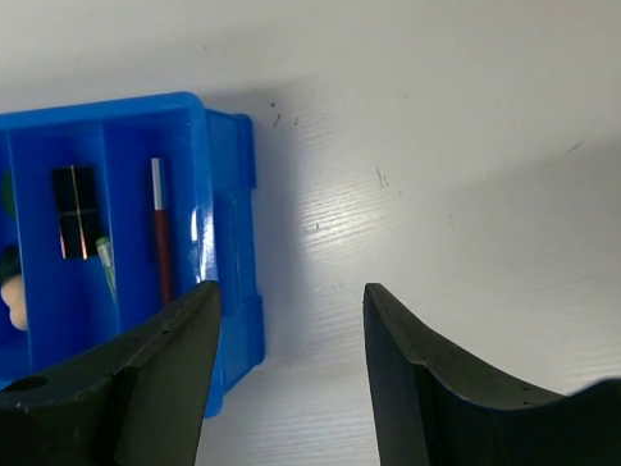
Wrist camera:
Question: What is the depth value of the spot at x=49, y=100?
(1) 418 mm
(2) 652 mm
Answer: 1

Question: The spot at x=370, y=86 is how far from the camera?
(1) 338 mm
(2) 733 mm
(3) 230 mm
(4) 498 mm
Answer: 1

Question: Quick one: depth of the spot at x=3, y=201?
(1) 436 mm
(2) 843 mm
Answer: 1

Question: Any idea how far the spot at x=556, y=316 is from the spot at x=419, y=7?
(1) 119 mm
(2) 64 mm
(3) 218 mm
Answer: 3

